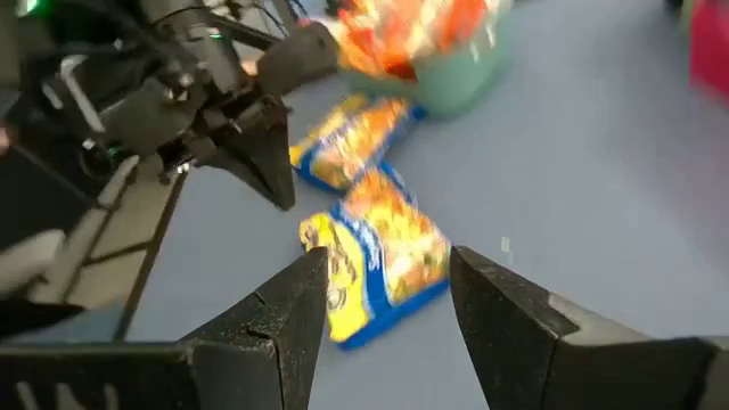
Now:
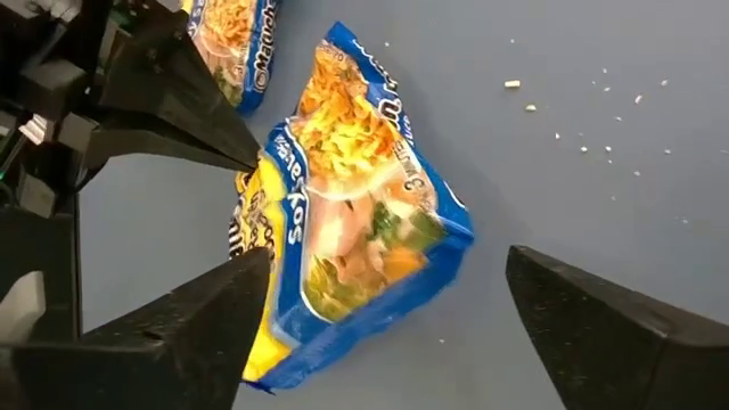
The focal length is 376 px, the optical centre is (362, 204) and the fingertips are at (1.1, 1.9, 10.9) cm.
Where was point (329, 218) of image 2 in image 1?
[399, 258]
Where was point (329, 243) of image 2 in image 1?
[402, 268]
